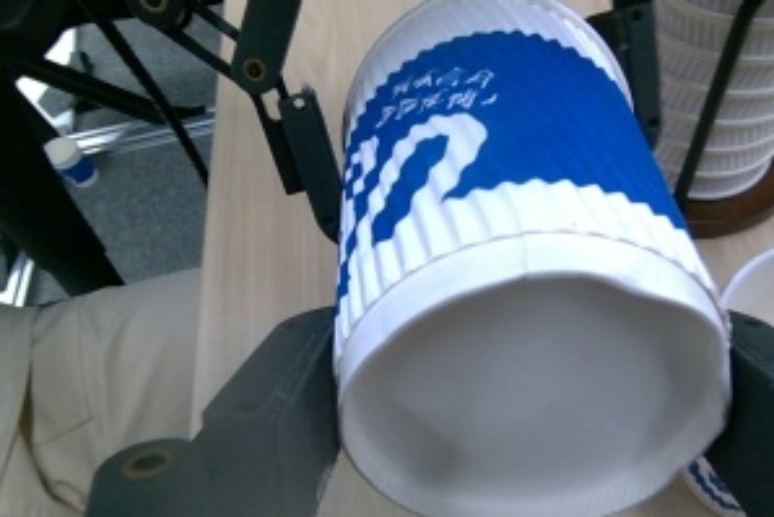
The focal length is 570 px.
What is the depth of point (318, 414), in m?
0.080
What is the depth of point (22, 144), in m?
0.384
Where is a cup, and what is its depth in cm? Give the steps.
Location: (531, 349)
Opposite edges: (341, 264), (702, 264)
Apparent size = 702 - 341 = 361 px
Real size ≈ 4.9 cm
Distance = focal length × real size / apparent size = 570 × 4.9 / 361 = 7.7 cm
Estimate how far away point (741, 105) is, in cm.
22.7
